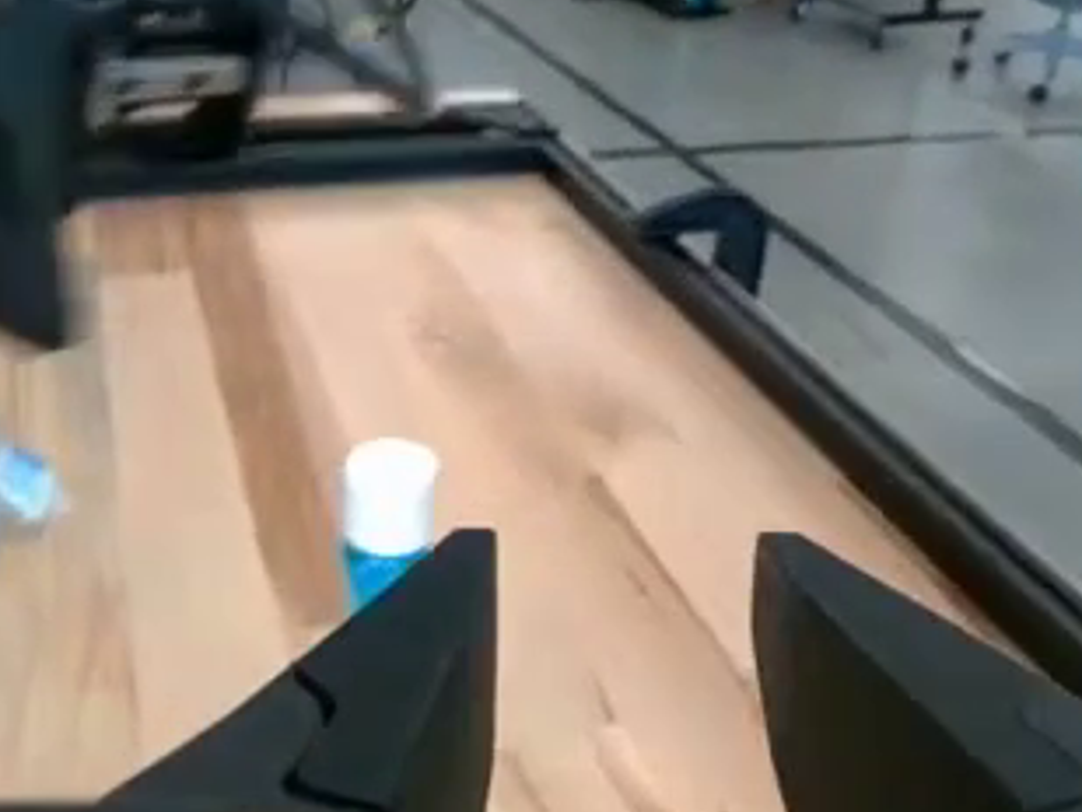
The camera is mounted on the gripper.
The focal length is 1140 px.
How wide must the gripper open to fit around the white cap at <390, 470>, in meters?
0.021 m

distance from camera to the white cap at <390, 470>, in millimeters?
276 mm

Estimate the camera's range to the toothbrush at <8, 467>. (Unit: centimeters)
41.3 cm

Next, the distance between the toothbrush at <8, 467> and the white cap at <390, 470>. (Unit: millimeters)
207 mm

